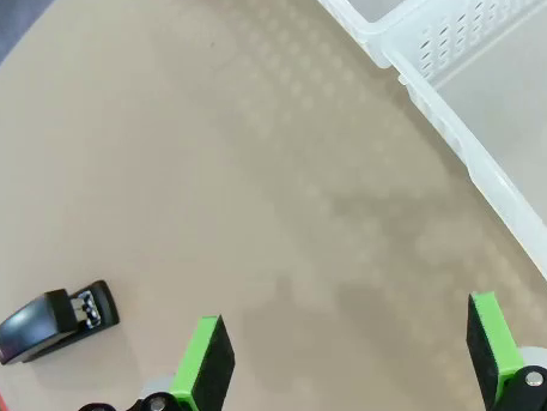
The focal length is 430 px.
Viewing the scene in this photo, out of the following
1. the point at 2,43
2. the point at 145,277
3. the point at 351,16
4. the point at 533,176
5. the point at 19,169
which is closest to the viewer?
the point at 351,16

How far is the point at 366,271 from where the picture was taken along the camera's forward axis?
24.0cm

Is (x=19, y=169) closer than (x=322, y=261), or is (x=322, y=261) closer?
(x=322, y=261)

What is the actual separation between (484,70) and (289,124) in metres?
0.122

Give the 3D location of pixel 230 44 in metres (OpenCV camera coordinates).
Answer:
(-0.030, -0.107, 0.277)

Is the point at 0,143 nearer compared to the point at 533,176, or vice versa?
the point at 533,176

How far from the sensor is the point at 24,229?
1.067 ft

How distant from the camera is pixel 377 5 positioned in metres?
0.245

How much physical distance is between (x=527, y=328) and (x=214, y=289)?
0.189 m

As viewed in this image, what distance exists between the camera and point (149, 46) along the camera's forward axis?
0.976 ft

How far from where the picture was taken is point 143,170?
0.951 ft

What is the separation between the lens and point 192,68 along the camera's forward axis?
0.284 meters

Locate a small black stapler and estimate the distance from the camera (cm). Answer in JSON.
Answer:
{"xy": [52, 322], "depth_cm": 24.3}

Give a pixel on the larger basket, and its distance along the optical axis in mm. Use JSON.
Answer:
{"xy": [505, 6], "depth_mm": 200}

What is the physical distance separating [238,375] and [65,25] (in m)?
0.316

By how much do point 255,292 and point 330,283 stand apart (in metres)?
0.047

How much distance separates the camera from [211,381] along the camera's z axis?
0.392ft

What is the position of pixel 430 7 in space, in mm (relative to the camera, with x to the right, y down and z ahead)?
(68, -87, 168)

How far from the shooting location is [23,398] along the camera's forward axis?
319mm
